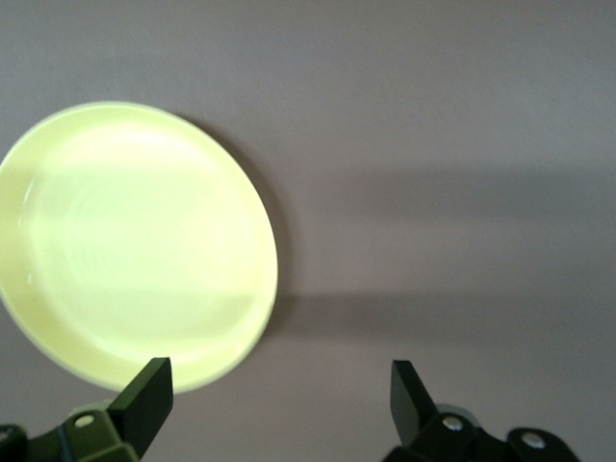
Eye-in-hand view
Relative to the hand, does the yellow plate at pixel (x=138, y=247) fall on the left or right?
Options: right | left

left

What's the distance to the yellow plate from the camera position?
Options: 240 mm | 122 mm

240 mm

